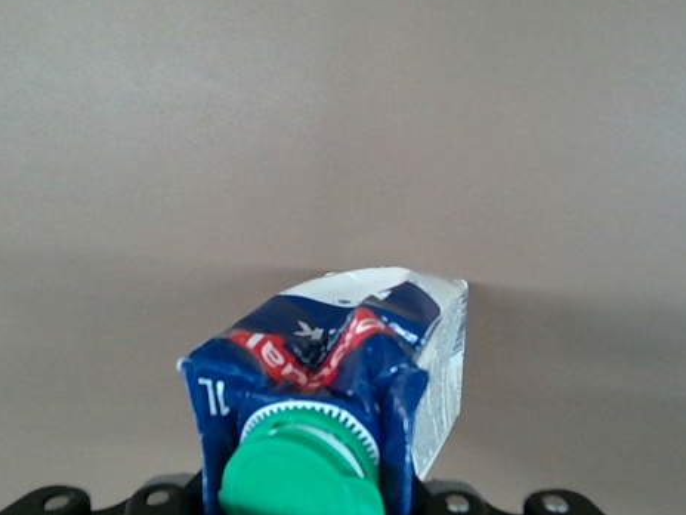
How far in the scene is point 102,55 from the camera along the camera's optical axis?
0.334m

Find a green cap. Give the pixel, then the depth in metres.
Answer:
(305, 503), 0.111 metres

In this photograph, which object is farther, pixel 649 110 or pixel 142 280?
pixel 142 280

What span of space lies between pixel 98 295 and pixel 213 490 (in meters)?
0.266

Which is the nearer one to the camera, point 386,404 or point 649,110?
point 386,404

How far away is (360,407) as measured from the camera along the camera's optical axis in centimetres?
12.1

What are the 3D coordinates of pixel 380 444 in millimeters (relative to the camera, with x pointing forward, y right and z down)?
(123, 8, 40)

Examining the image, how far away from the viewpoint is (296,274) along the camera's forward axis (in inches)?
13.27

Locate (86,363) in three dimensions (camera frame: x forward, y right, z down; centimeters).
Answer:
(36.1, -16.1, 6.6)

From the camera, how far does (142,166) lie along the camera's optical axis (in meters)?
0.340

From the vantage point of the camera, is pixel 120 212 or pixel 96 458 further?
pixel 96 458

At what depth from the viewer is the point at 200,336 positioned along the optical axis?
0.349 m

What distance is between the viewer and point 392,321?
14.8 centimetres

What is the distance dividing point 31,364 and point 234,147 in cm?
19.2

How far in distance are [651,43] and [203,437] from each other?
0.988 ft

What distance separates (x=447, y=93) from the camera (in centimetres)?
31.3

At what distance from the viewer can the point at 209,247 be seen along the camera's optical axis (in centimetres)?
34.1

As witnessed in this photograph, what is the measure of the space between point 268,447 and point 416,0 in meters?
0.270
